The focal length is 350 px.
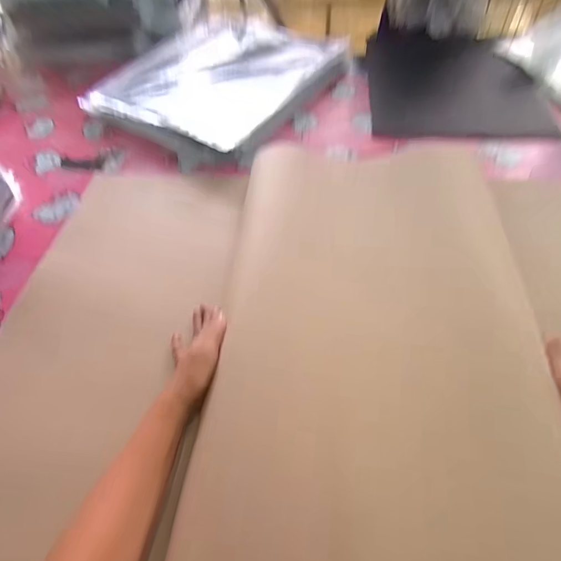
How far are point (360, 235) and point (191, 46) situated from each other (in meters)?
0.799

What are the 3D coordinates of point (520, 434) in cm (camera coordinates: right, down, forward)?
(23.1, 14.9, 33.5)

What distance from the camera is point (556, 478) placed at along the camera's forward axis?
306mm

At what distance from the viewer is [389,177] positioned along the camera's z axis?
0.614 meters

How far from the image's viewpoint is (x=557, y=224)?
0.529 metres

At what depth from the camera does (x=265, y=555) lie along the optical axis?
35.3cm

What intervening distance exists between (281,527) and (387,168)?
0.574 meters

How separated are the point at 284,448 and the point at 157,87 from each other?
850 millimetres

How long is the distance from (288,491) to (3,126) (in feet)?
3.473

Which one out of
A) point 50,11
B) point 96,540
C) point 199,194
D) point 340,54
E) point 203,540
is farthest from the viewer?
point 50,11

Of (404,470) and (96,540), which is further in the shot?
(404,470)

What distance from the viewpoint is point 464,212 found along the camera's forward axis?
1.742 ft

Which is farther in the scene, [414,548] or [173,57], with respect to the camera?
[173,57]

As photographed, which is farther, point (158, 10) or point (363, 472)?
point (158, 10)

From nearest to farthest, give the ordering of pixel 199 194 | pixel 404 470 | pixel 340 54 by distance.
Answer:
pixel 404 470 → pixel 199 194 → pixel 340 54

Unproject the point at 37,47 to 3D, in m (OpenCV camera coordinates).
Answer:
(-0.734, -0.702, 1.053)

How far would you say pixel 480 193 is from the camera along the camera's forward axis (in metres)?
0.546

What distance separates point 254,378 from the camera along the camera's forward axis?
1.357 feet

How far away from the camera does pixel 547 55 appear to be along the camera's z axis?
2.808ft

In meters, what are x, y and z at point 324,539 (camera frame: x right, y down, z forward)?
(0.046, 0.270, 0.363)

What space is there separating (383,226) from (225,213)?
0.958 feet

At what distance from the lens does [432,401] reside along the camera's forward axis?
39.3 cm

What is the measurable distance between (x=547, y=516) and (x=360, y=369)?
208mm
